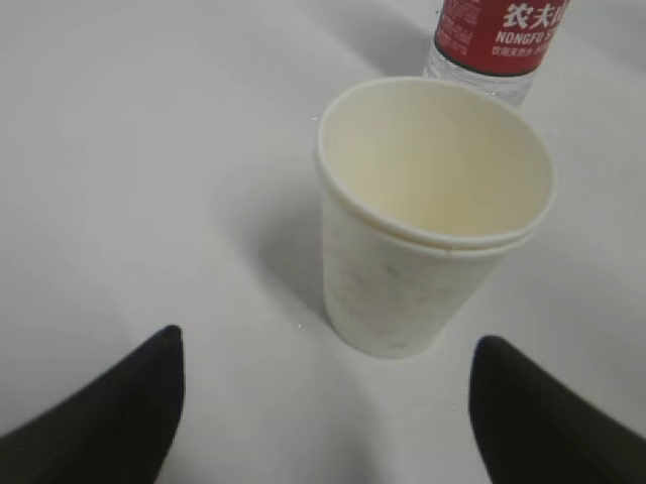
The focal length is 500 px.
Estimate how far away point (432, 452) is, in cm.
16.7
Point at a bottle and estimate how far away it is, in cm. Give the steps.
Location: (490, 45)
Opposite edges: (440, 18), (544, 54)
Apparent span = √((544 - 440)² + (54 - 18)²) = 110 px
Actual span ≈ 6.1 cm
Distance from the camera = focal length · actual span / apparent span = 500 · 6.1 / 110 = 27.7 cm
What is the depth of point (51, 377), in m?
0.17
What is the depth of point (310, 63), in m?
0.34
